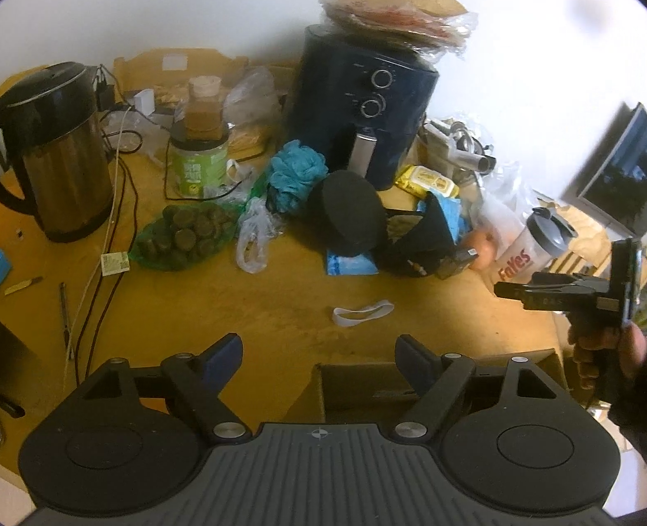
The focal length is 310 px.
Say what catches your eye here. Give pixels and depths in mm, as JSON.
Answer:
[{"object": "wooden worktop", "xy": [248, 307], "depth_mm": 376}, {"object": "blue bath sponge", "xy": [297, 167], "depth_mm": 431}, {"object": "cardboard box", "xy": [363, 382], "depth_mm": 211}]

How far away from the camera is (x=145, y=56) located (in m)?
0.57

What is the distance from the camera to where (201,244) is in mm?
378

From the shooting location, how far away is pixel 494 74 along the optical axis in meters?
0.67

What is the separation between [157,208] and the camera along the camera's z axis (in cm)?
43.6

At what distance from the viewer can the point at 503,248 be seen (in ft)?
1.62

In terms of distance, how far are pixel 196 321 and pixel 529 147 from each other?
3.678ft

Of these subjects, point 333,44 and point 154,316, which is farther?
point 333,44

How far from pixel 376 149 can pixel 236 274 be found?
0.30 meters

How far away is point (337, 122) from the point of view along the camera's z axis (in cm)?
44.7

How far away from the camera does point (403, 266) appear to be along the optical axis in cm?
44.7

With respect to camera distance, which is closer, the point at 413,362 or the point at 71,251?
the point at 413,362

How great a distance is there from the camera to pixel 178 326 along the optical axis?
33.4 cm

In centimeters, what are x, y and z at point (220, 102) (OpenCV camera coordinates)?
(-14.3, -22.5, 37.0)

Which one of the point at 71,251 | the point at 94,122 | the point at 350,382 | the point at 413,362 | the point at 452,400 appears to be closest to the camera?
the point at 452,400

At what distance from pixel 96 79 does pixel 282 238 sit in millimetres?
611

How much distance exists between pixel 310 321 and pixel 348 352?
0.205 ft

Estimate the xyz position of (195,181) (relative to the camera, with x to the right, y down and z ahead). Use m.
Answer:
(-0.197, -0.126, 0.433)
